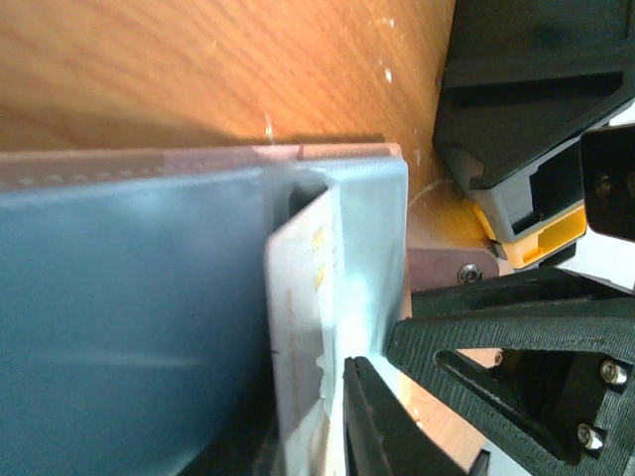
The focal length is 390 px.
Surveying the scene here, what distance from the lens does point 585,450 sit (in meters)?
0.114

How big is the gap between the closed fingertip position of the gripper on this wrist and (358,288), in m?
0.034

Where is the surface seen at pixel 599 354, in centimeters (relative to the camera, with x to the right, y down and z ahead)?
(8.6, 3.5, 11.5)

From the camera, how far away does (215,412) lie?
0.076 meters

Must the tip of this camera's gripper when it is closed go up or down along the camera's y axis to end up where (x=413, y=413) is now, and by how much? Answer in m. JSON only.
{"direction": "down", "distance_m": 0.064}

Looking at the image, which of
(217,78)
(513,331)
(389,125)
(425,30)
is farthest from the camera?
(425,30)

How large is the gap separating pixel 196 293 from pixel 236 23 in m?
0.054

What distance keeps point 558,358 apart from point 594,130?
9.0 cm

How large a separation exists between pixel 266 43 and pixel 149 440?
8.2cm

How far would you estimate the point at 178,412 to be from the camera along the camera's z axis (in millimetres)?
69

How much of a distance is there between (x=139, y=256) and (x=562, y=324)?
0.116m

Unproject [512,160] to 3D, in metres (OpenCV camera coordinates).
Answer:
(0.084, -0.034, 0.164)

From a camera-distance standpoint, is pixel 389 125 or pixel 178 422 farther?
pixel 389 125

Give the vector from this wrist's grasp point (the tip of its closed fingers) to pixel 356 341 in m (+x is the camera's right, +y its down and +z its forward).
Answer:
(0.012, -0.002, 0.028)

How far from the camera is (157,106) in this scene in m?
0.064

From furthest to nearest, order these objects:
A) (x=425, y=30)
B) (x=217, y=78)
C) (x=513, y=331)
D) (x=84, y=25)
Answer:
(x=425, y=30) → (x=513, y=331) → (x=217, y=78) → (x=84, y=25)

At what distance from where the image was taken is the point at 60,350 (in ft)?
0.173

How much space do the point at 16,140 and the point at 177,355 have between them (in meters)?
0.041

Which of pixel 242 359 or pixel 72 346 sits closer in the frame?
pixel 72 346

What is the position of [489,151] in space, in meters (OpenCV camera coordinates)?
(0.079, -0.040, 0.173)

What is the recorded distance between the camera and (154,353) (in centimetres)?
6.5

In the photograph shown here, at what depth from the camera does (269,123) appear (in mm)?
89

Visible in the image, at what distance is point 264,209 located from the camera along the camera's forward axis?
3.33 inches

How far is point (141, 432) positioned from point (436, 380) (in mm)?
95

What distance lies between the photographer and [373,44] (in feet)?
0.424

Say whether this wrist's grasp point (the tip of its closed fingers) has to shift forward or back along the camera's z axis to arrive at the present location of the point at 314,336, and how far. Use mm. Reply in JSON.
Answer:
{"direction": "back", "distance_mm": 19}

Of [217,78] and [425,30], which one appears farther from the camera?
[425,30]
